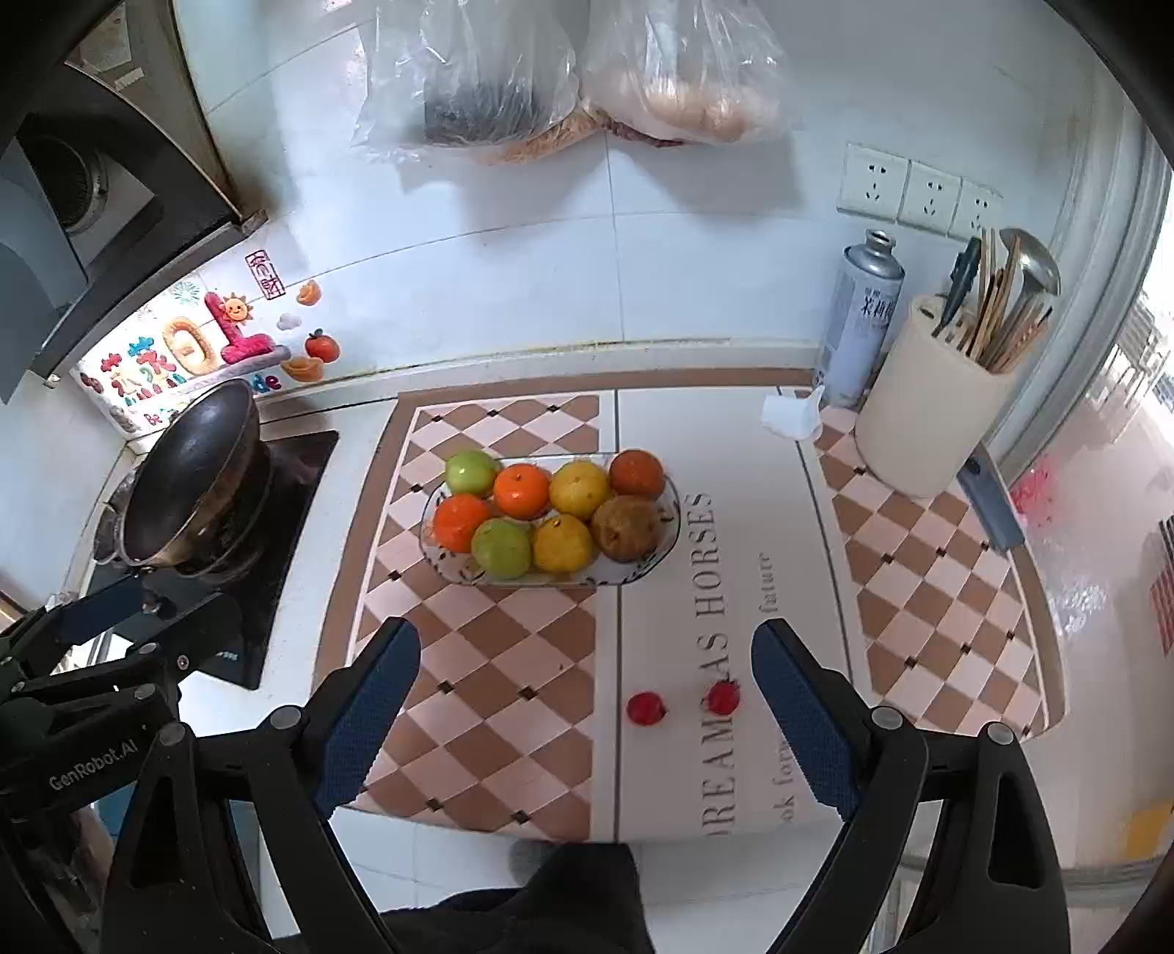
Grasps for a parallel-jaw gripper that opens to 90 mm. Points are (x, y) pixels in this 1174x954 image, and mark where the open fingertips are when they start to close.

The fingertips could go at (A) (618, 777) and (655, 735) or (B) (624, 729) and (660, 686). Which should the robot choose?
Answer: B

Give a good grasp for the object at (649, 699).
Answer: [[613, 706], [677, 714]]

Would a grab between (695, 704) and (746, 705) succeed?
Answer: Yes

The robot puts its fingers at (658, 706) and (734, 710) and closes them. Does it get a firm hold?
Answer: No

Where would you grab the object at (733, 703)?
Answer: [[704, 680], [740, 720]]

